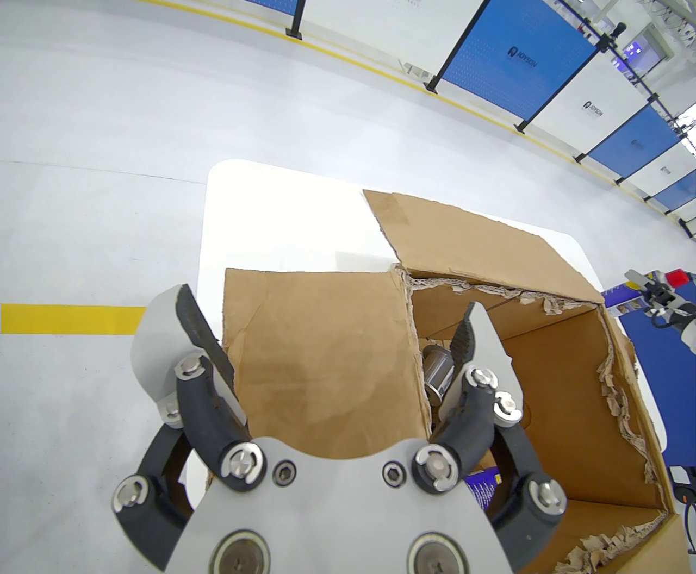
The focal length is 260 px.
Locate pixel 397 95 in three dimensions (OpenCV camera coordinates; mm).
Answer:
(519, -1717, 2200)

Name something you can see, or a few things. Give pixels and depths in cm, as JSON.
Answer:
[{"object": "metal can", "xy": [437, 370], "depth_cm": 30.2}, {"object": "blue packet", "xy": [481, 484], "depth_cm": 26.0}]

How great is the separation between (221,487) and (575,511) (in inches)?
17.18

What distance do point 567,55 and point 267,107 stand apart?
3098mm

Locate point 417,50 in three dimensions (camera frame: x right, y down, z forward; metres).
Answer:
(0.731, -2.203, 2.245)

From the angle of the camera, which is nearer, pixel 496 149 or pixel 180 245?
pixel 180 245

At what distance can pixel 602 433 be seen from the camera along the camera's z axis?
0.278m

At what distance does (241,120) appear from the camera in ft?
4.597

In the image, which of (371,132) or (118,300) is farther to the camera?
(371,132)

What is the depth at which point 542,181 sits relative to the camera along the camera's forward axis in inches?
101.42

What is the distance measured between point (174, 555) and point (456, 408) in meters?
0.080

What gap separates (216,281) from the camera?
11.61 inches

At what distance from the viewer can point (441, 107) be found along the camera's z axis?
2.416 meters

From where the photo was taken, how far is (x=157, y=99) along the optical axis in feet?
4.129

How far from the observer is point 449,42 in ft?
7.155

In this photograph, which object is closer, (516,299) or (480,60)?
(516,299)

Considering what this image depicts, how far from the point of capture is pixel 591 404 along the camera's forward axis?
0.294 metres

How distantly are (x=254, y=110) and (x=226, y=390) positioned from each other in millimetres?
1820
